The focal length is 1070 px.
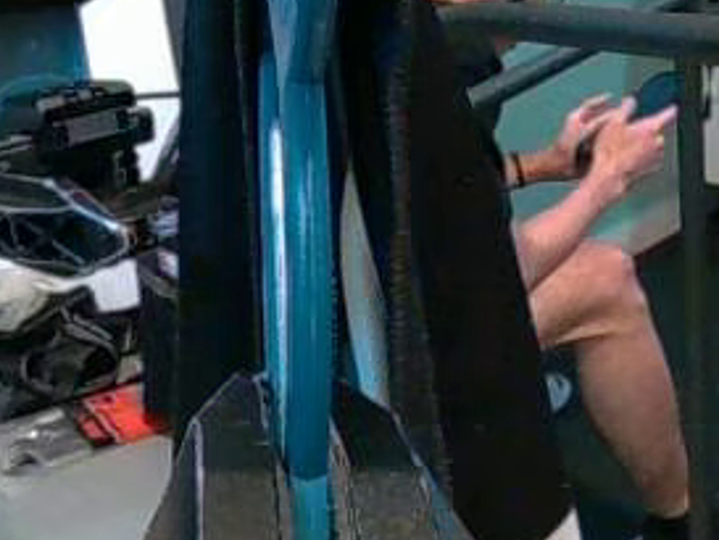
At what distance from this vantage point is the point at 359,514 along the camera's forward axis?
0.082 m

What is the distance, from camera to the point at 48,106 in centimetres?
33.4

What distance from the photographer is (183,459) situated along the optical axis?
0.278 feet

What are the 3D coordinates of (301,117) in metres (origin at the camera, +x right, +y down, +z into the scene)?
(-0.006, -0.014, 0.100)

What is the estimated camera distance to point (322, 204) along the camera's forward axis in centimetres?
9.6

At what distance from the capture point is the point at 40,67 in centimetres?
34.3

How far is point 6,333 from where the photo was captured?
1194 mm

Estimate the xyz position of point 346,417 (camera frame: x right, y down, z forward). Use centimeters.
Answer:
(-0.1, 1.3, 9.2)

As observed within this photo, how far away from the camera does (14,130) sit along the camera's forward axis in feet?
1.113

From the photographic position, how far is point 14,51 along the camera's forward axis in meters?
0.338

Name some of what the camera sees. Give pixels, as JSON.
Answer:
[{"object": "blue plastic hanger", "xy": [298, 40]}]
